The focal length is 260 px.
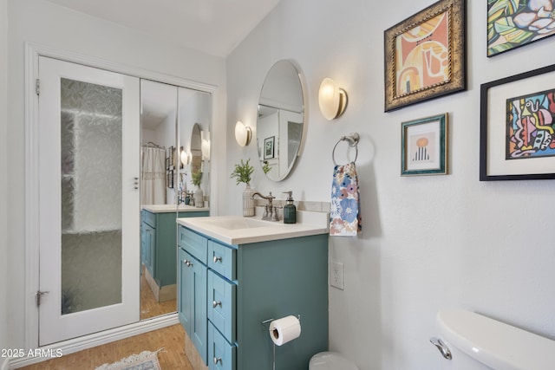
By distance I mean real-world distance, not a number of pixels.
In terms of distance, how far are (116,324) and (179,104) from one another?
198 cm

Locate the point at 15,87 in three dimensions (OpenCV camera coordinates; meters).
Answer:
(-1.80, -0.67, 1.77)

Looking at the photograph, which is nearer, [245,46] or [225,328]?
[225,328]

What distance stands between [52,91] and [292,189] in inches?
75.3

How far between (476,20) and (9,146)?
2.68m

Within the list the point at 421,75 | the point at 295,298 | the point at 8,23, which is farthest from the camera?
the point at 8,23

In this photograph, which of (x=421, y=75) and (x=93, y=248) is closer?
(x=421, y=75)

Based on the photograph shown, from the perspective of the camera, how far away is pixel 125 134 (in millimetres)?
2189

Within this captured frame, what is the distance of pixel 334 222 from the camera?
52.2 inches

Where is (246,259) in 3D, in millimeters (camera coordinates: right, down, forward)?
(-142, 345, 1194)

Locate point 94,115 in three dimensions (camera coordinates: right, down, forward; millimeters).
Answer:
(-1470, -559, 2080)

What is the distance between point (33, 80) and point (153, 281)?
181 centimetres

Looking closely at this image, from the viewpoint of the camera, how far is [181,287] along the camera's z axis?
6.21 feet

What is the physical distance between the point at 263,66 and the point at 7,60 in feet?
5.75

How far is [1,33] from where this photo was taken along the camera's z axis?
1.64 metres

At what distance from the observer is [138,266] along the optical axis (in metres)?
2.23

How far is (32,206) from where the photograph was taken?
1.82 meters

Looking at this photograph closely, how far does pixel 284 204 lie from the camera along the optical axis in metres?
1.76

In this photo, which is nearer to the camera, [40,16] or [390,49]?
[390,49]

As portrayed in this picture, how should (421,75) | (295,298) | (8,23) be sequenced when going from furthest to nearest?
(8,23) > (295,298) > (421,75)

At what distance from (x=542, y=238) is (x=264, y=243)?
989 mm

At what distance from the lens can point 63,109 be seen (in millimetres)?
1957

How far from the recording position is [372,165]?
4.19ft
